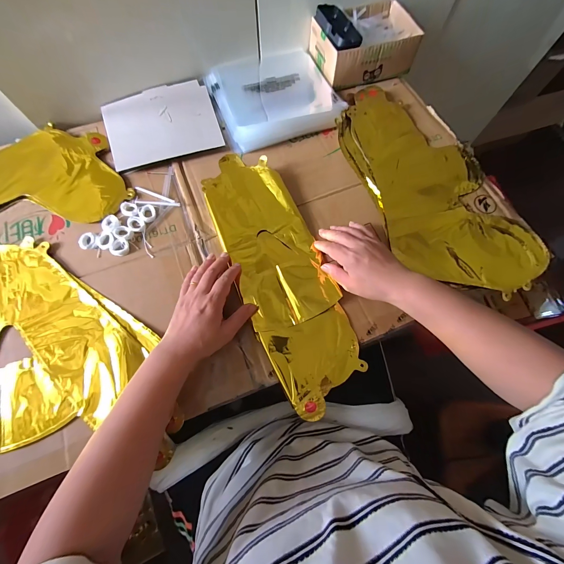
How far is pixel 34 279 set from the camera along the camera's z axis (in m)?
0.41

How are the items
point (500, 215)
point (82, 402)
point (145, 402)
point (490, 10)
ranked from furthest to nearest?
1. point (490, 10)
2. point (500, 215)
3. point (82, 402)
4. point (145, 402)

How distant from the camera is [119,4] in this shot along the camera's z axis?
0.49 m

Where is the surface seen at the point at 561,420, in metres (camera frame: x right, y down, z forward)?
(0.255, 0.126, 0.244)

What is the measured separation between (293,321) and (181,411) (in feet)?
0.63

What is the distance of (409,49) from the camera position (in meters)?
0.53

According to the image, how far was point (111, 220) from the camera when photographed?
1.440ft

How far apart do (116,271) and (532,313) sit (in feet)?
3.19

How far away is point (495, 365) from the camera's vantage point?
292mm

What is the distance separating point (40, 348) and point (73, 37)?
1.773 ft

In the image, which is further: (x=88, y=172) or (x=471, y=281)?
(x=88, y=172)

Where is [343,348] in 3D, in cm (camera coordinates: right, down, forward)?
(8.8, 9.5, 38.4)

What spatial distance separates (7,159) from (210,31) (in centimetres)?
47.6

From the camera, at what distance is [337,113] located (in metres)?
0.51

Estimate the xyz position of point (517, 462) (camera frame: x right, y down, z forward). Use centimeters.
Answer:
(22.9, 17.5, 26.0)

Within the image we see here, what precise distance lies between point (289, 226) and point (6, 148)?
0.56m

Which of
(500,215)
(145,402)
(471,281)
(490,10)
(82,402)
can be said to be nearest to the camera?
(145,402)

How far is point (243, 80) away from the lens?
22.31 inches

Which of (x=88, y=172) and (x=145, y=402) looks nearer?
(x=145, y=402)

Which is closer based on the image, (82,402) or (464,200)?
(82,402)

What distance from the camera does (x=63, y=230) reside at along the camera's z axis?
439 millimetres

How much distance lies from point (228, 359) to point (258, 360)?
0.04 metres

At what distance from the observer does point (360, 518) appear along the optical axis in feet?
0.75
